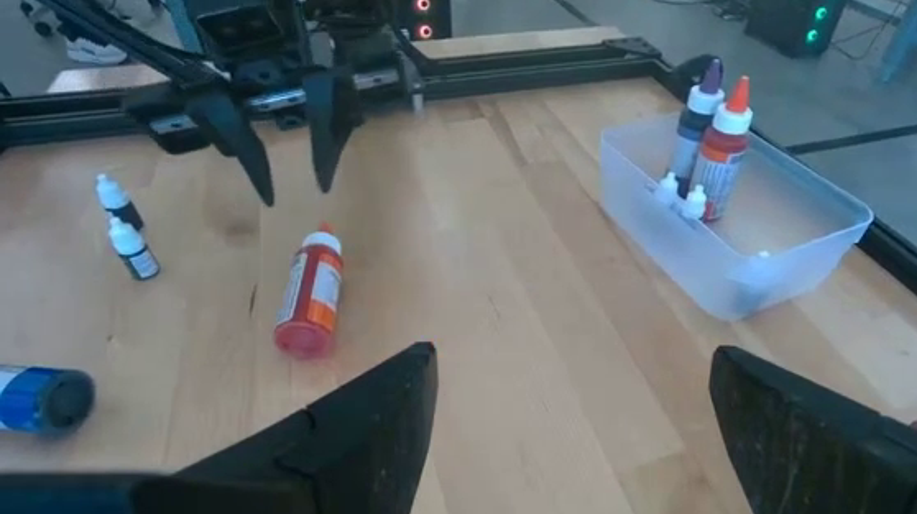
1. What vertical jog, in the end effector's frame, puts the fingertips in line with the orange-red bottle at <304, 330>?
Down by 8.7cm
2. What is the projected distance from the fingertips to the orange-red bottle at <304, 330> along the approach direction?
20.3cm
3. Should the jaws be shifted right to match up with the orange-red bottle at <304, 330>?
No
